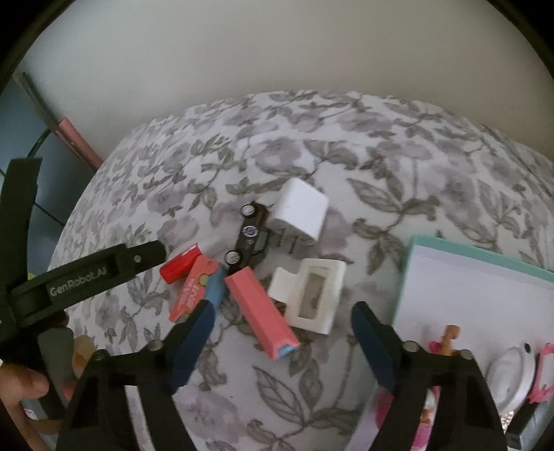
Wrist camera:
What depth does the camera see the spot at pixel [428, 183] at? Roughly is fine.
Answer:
17 cm
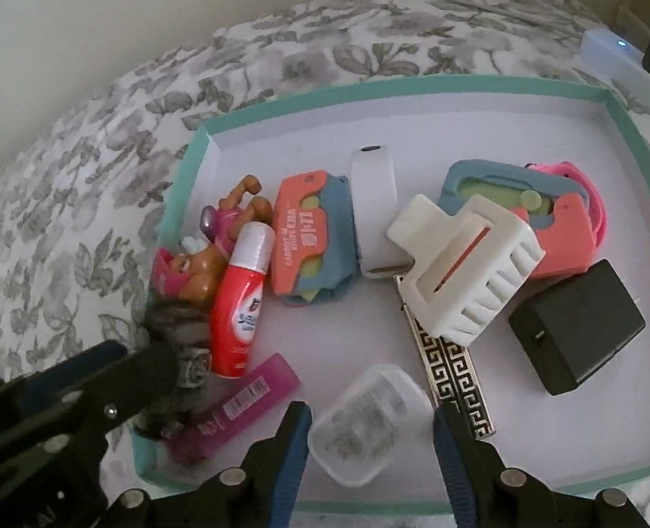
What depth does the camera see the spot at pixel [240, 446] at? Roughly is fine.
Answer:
16 cm
